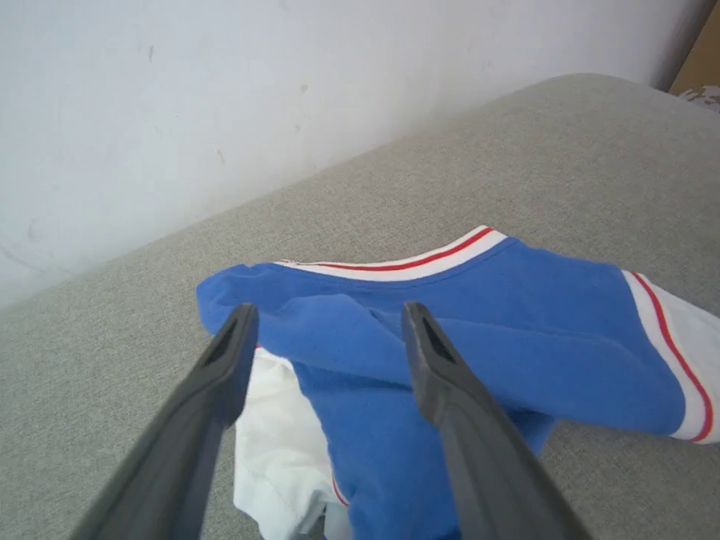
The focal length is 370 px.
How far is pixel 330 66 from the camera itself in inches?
16.96

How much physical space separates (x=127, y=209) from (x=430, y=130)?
14.56 inches

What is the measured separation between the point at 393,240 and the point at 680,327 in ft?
0.625

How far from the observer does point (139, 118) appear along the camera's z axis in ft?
1.180

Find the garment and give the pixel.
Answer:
(541, 331)

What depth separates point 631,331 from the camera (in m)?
0.213

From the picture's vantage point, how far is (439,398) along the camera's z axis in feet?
0.259

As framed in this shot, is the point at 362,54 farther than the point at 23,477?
Yes

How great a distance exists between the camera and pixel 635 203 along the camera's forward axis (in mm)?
328

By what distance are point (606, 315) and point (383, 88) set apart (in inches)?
15.64

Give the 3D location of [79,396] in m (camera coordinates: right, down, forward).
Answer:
(-0.181, 0.082, 0.229)

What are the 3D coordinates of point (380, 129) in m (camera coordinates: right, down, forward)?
(0.030, -0.203, 0.533)

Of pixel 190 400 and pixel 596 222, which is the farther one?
pixel 596 222

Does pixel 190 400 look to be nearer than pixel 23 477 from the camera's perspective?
Yes

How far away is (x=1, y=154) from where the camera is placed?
0.314m

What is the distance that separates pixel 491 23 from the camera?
510 mm

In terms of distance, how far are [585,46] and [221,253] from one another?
71.9 centimetres

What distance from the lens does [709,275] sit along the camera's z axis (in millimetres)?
273
